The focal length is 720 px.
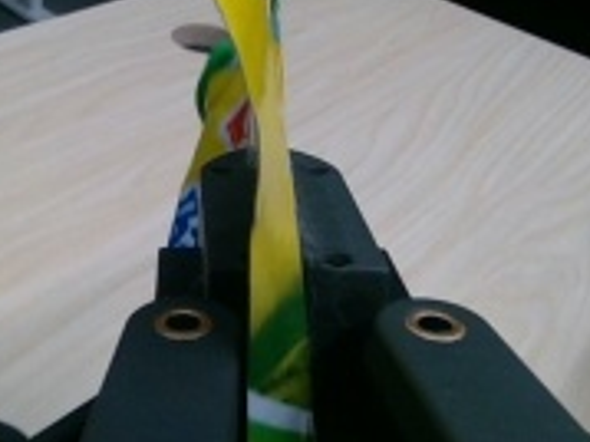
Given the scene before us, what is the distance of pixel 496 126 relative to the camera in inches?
19.46

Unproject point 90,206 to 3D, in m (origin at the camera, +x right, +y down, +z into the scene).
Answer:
(-0.103, -0.007, 0.350)

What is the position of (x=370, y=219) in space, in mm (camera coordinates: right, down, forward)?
(39, -2, 389)

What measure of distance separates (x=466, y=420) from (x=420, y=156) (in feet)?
1.297

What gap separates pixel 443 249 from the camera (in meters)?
0.383

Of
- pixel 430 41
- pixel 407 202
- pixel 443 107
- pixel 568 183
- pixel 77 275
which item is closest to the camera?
pixel 77 275

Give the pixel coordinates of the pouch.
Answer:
(252, 84)

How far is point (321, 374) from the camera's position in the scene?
8.1 cm

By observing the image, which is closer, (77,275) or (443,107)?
(77,275)

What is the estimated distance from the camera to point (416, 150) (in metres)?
0.453

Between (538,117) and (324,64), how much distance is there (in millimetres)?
152

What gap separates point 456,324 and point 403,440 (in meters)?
0.014

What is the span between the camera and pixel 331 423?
0.081m

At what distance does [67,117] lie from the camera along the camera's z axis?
40.7cm

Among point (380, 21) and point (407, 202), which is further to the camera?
point (380, 21)

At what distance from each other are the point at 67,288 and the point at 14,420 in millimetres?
68

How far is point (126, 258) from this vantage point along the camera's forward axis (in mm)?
328

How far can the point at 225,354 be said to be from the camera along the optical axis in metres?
0.069
